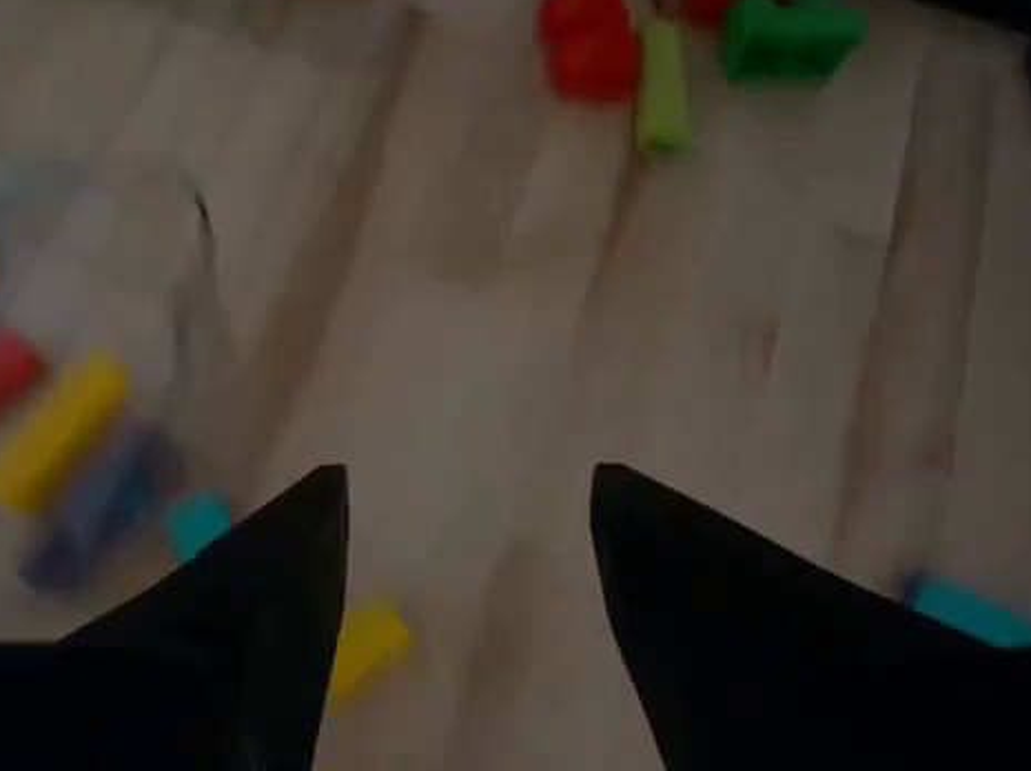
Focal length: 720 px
How wide does the hand have to open to take the yellow block at (x=76, y=413)? -> To fit around the yellow block at (x=76, y=413), the fingers should spread 0.027 m.
I'm trying to figure out if the yellow block at (x=76, y=413) or the chunky green block at (x=790, y=40) is closer to the camera. Which? -> Between the yellow block at (x=76, y=413) and the chunky green block at (x=790, y=40), the lens is nearest to the yellow block.
Could you tell me how far apart the chunky green block at (x=790, y=40) and the yellow block at (x=76, y=413) really are? -> Measured in 3D, the distance from the chunky green block at (x=790, y=40) to the yellow block at (x=76, y=413) is 0.395 m.
